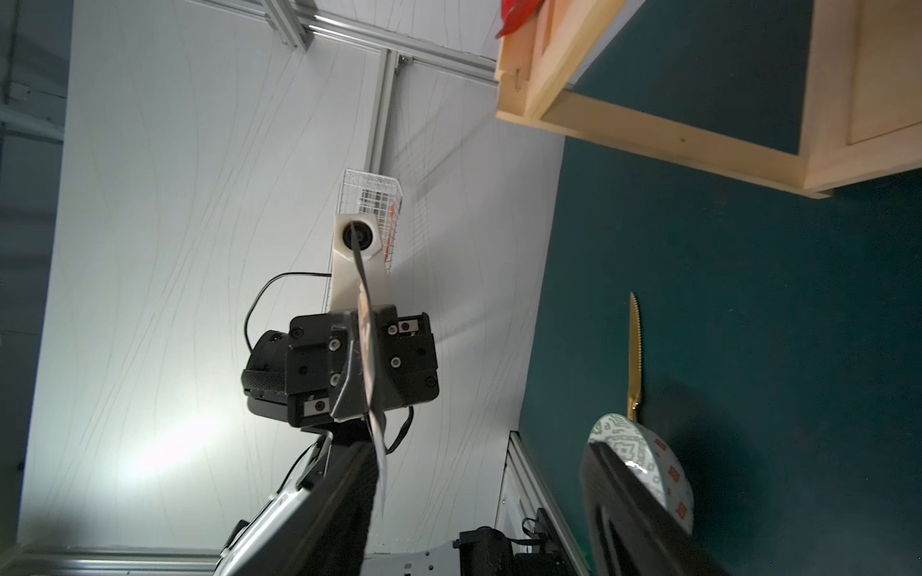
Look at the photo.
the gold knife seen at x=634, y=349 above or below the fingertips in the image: above
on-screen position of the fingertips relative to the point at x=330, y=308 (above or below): below
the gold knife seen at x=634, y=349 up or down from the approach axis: down
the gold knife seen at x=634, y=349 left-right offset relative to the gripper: 18.0 centimeters right
